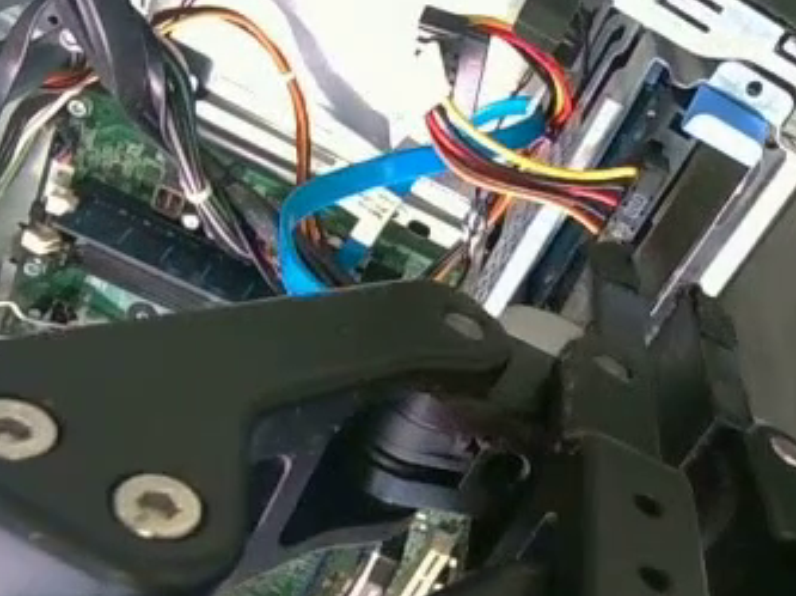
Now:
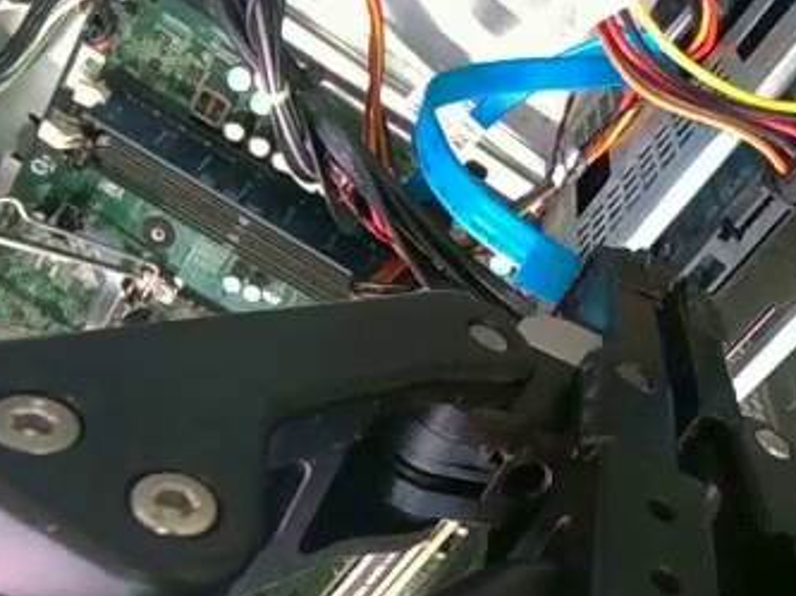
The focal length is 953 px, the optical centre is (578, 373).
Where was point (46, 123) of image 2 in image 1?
[28, 231]
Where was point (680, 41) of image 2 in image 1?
[538, 116]
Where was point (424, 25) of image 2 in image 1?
[355, 103]
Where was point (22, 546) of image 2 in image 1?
moved
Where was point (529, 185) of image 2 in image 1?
[470, 237]
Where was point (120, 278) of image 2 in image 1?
hidden
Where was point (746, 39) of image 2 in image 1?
[589, 104]
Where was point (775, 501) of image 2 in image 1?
on the gripper
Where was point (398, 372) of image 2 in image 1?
on the gripper
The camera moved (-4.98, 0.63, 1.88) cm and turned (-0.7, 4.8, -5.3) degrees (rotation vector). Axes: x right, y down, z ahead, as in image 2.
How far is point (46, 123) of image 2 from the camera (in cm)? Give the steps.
Match in image 1: (28, 231)
Lens distortion: small
Without the rotation = (28, 231) rotated by (0.7, -4.8, 5.3) degrees = (-68, 154)
Parallax in x = -68 - 46 = -114 px
Pixels from centre = -68 - 578 = -646 px
Depth = (focal length × move right - pixels from centre × move ahead) / parallax = (953 × (-4.98) - (-646) × 1.88) / (-114) = (-4745.94 - (-1214.48)) / (-114) = -3531.46 / (-114) = 31.0 cm
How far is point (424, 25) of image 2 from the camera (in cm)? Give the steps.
Match in image 1: (355, 103)
Lens distortion: small
Without the rotation = (355, 103) rotated by (0.7, -4.8, 5.3) degrees = (295, 60)
Parallax in x = 295 - 424 = -129 px
Pixels from centre = 295 - 578 = -283 px
Depth = (focal length × move right - pixels from centre × move ahead) / parallax = (953 × (-4.98) - (-283) × 1.88) / (-129) = (-4745.94 - (-532.04)) / (-129) = -4213.9 / (-129) = 32.7 cm
